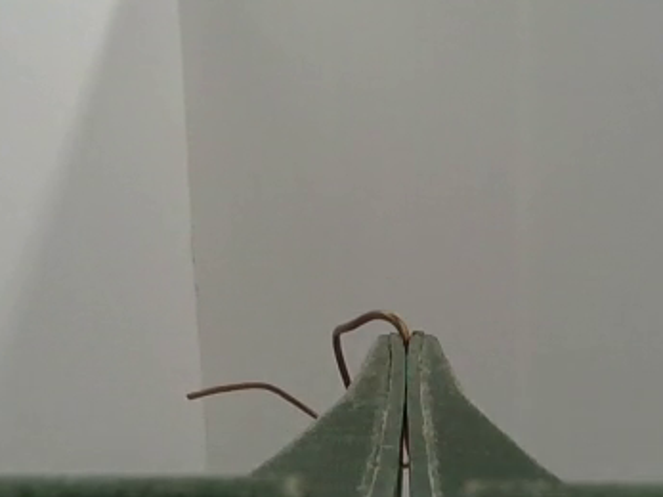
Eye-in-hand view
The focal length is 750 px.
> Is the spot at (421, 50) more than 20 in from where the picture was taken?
Yes.
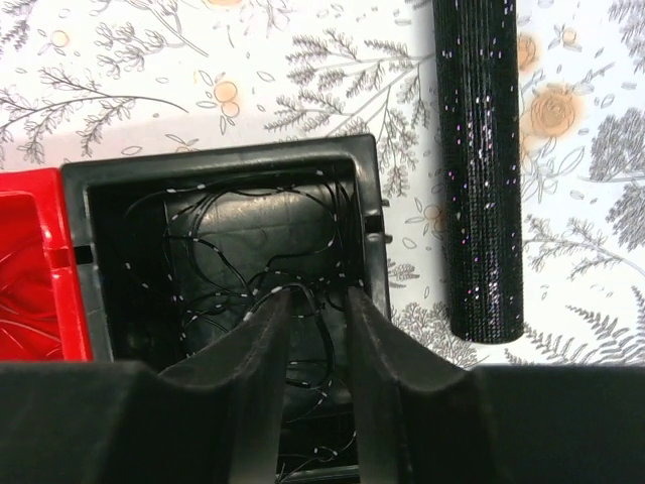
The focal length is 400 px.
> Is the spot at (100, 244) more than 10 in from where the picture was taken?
No.
